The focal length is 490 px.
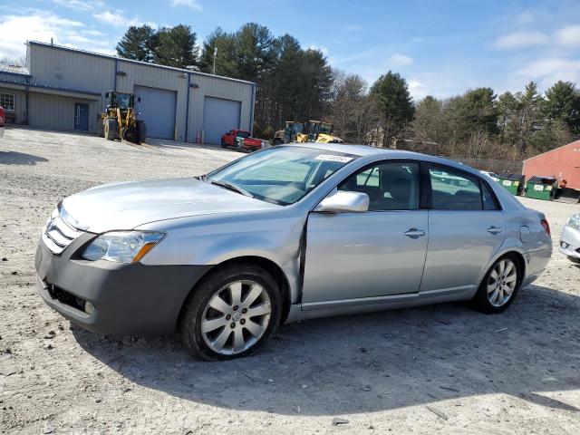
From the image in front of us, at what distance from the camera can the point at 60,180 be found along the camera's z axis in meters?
11.2

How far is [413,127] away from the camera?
6488 cm

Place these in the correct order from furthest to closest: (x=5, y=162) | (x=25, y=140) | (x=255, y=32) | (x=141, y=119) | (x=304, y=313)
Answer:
(x=255, y=32)
(x=141, y=119)
(x=25, y=140)
(x=5, y=162)
(x=304, y=313)

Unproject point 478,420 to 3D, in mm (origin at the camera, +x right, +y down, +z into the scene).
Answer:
(1204, 1297, 3168)

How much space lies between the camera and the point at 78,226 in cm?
331

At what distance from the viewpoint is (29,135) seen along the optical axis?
2430cm

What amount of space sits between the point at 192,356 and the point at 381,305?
1695mm

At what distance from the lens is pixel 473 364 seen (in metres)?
3.98

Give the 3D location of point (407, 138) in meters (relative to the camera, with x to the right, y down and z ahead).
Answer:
(15.82, -10.69, 66.69)

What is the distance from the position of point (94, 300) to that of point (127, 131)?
2697 cm

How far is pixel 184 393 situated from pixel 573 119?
67833 mm

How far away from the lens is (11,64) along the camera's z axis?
43875 millimetres

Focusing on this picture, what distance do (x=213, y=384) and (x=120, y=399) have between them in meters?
0.58

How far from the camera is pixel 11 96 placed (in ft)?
108

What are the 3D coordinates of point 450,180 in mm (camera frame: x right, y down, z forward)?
(1558, -356, 4793)

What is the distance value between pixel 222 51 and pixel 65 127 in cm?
2947

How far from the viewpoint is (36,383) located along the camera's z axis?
117 inches

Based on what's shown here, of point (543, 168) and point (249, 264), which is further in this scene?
point (543, 168)

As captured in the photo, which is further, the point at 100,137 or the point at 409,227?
the point at 100,137

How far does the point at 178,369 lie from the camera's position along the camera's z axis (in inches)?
131

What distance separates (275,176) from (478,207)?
6.84 ft

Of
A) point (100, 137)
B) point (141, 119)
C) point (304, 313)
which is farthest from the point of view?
point (141, 119)

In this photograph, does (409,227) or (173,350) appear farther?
(409,227)
